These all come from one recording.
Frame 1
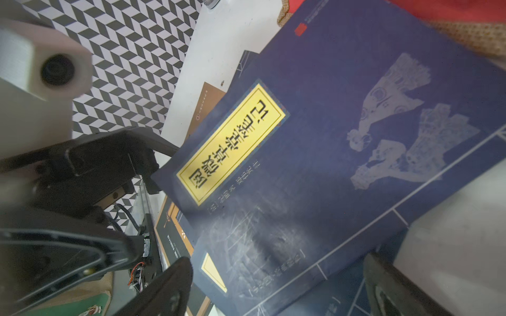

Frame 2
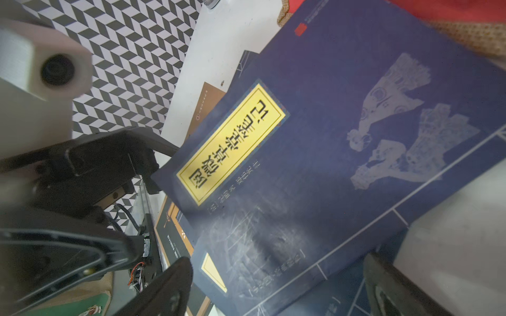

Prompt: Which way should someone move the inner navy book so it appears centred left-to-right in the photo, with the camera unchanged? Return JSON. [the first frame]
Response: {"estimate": "left"}

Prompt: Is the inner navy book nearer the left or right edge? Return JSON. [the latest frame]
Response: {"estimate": "right"}

